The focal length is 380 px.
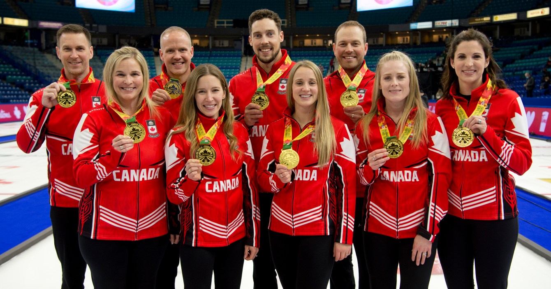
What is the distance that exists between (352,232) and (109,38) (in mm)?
33271

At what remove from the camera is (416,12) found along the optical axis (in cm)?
2958

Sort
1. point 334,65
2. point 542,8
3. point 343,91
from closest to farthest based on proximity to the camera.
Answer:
point 343,91 < point 542,8 < point 334,65

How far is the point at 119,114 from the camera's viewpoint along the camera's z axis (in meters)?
2.29

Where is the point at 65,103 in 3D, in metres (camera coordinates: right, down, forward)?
(-1.41, -0.28, 2.57)

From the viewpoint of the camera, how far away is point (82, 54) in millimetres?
2756

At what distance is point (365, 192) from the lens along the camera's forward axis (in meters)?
2.49

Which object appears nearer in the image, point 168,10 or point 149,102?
point 149,102

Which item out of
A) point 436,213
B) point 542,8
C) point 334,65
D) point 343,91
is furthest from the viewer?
point 334,65

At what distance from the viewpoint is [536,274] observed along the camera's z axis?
339 cm

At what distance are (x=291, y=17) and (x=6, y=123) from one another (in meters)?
22.4

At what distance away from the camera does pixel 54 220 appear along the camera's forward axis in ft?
8.60

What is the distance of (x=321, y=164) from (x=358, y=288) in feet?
3.58

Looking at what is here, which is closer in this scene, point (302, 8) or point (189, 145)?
point (189, 145)

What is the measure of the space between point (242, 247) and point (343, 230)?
635 millimetres

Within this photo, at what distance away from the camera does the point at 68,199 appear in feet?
8.53

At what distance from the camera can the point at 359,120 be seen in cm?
257

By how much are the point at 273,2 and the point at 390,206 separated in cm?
3228

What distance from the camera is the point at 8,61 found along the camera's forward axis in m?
23.7

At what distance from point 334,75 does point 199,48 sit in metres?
29.6

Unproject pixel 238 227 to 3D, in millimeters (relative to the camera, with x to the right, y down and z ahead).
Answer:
(-227, 509, 2354)

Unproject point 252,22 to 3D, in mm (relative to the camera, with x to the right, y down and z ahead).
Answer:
(-190, -1010, 3170)
